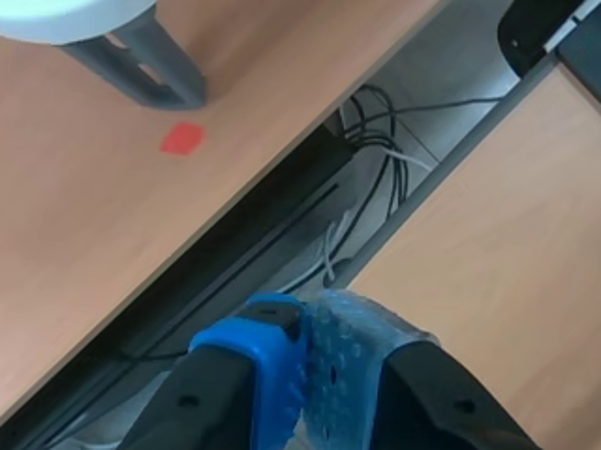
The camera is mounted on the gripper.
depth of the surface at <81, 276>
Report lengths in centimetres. about 46 centimetres
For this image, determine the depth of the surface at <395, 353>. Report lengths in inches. about 4 inches
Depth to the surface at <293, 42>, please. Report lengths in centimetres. about 46 centimetres
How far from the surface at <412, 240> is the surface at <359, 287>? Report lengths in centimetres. about 4 centimetres
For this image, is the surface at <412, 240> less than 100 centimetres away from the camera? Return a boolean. true
